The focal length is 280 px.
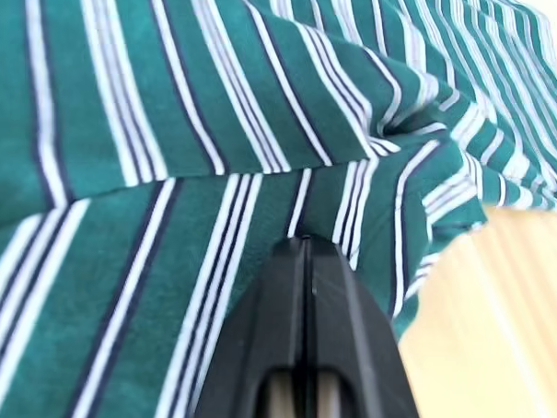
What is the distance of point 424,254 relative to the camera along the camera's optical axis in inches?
4.51

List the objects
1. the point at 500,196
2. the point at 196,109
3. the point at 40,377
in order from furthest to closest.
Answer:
the point at 500,196
the point at 196,109
the point at 40,377

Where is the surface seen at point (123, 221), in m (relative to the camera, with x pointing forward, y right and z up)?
(0.085, -0.047, -0.004)

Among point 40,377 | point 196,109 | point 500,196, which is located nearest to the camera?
point 40,377

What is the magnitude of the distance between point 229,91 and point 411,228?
88 millimetres

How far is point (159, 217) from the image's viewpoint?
87 millimetres

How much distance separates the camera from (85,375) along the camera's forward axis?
74mm

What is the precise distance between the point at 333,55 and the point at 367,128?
35 millimetres

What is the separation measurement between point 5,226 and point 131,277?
34 mm

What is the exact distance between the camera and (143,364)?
79 millimetres

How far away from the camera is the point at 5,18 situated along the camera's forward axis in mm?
88

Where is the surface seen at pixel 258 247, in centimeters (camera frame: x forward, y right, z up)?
(9.4, -0.7, -1.3)

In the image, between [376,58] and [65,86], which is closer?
[65,86]

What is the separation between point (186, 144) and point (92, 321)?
60 mm

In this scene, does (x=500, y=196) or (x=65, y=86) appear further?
(x=500, y=196)

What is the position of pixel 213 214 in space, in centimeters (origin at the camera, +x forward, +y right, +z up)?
(9.2, -2.1, -0.2)

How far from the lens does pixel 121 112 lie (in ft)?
0.31

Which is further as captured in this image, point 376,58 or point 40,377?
point 376,58

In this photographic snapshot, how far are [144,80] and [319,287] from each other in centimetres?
9.0

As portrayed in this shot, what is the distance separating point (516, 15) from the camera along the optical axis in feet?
0.89

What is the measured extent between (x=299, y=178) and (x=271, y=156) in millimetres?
13

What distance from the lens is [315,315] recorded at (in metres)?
0.06

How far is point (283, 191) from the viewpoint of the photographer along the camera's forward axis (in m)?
0.10
